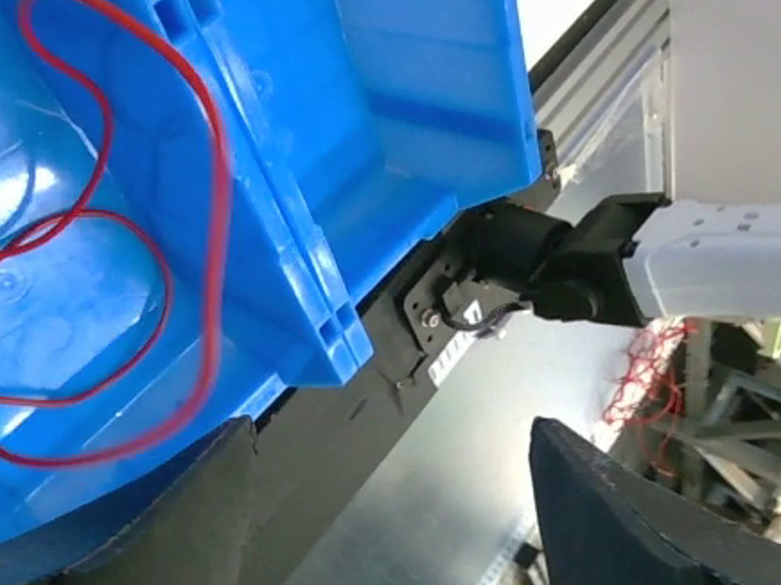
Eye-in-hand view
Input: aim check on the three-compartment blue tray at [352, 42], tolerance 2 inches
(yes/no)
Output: No
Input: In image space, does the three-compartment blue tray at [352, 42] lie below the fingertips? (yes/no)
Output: No.
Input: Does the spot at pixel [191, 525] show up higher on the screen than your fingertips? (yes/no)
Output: No.
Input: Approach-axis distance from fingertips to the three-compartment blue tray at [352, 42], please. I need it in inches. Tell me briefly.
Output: 11.4 inches in the pointing direction.
